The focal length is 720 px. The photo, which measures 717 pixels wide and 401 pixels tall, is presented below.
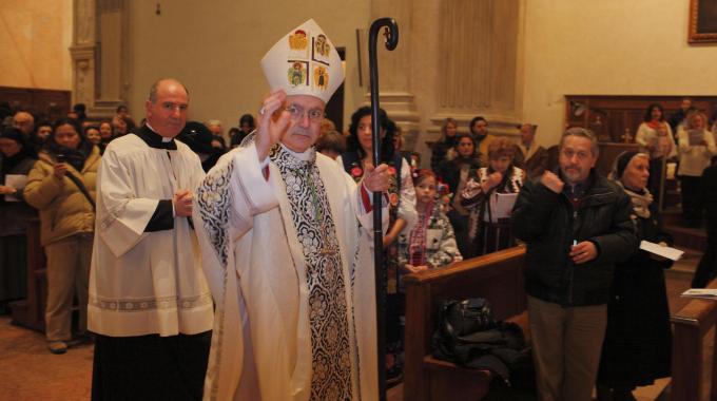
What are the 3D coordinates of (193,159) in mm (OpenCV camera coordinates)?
(-886, -218, 3867)

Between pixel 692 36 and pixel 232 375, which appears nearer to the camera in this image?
pixel 232 375

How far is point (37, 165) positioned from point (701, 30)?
982cm

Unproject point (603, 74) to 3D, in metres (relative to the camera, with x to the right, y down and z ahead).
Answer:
(4.08, -2.09, 11.98)

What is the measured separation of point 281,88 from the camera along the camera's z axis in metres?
2.71

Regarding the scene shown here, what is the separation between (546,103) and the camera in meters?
12.3

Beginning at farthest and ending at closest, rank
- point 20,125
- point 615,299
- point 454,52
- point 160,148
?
point 454,52, point 20,125, point 615,299, point 160,148

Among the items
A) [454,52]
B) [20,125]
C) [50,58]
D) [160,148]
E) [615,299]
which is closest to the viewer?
[160,148]

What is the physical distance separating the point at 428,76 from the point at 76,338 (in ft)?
19.8

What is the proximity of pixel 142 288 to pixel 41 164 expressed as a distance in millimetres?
2669

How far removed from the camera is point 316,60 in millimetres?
2795

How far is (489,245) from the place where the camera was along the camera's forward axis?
5.55 meters

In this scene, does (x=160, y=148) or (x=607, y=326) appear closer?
(x=160, y=148)

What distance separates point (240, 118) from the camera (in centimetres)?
1153

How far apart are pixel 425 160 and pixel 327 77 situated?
7368 mm

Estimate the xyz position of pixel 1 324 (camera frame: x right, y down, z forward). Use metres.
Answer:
(-3.09, 1.07, 6.25)

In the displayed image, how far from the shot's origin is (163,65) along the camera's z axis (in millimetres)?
13312

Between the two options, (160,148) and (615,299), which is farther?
(615,299)

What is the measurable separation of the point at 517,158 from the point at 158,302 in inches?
158

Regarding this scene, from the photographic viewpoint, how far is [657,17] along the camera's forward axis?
37.8ft

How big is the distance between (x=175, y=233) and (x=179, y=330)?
0.49m

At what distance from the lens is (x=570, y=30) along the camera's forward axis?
39.8ft

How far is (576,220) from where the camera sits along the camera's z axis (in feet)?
12.4
